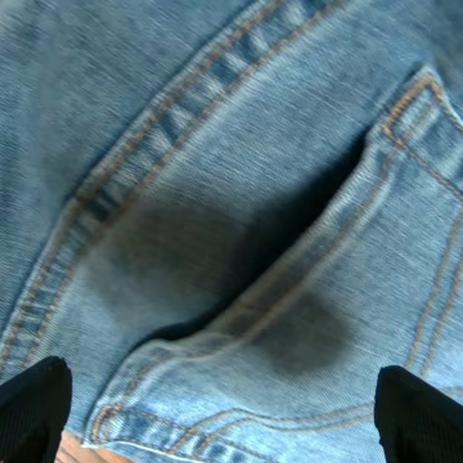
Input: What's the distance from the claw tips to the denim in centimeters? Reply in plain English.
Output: I estimate 4.2 cm.
